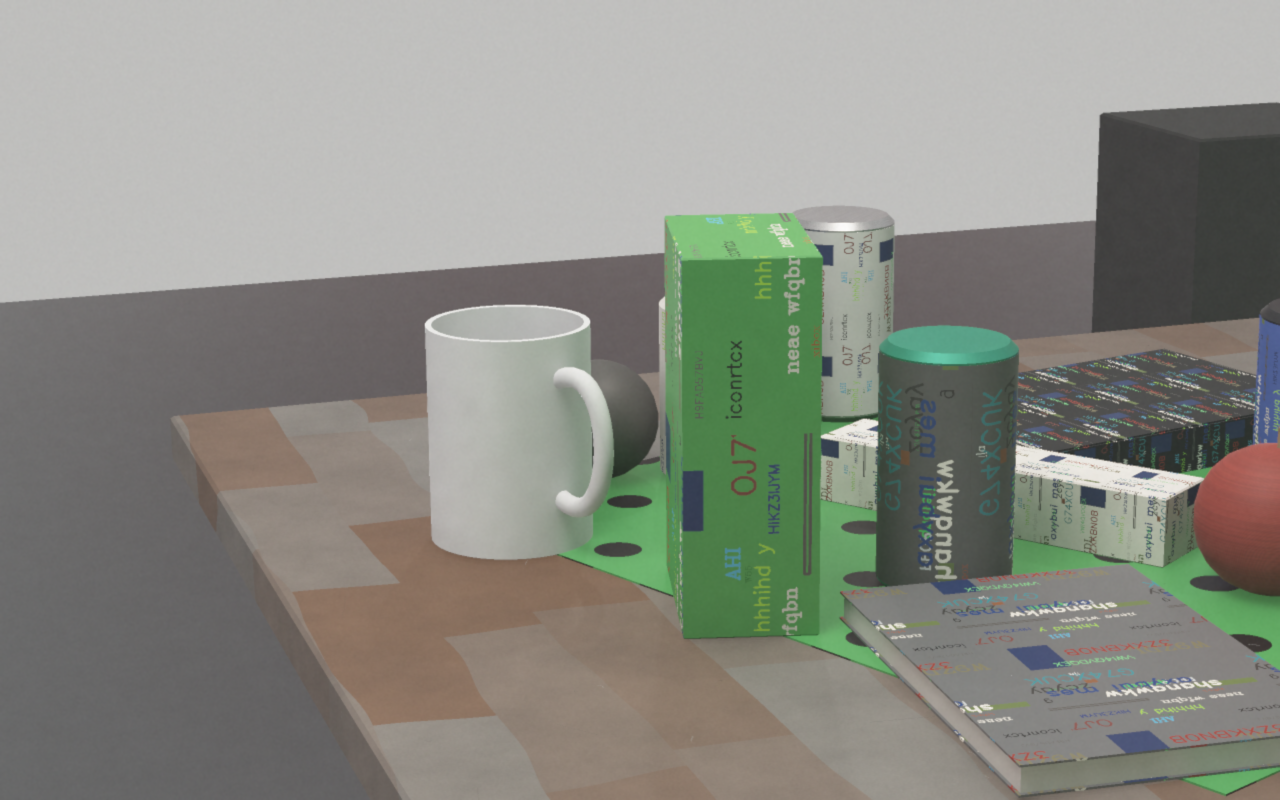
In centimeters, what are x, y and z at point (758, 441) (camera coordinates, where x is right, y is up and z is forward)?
(5.3, -1.9, 113.0)

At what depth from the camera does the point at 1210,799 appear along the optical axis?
3.201ft

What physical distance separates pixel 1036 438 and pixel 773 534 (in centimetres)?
28.8

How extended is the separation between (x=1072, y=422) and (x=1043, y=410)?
0.03 meters

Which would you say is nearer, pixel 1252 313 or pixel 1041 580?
pixel 1041 580

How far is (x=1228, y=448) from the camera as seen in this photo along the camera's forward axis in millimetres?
1421

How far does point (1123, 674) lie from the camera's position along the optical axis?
106.6 centimetres

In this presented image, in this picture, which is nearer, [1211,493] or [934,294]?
[1211,493]

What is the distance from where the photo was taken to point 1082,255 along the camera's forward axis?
5979mm

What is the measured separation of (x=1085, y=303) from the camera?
547.0 cm

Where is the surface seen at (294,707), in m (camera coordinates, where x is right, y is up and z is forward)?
(-0.441, -0.392, 3.211)

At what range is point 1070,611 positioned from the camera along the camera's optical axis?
1.14 m

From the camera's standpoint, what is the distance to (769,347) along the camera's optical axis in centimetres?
112.0

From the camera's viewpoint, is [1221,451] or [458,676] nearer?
[458,676]

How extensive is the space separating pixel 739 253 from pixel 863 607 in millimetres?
174

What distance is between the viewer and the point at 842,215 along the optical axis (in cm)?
151.0

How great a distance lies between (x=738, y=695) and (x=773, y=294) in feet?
0.58
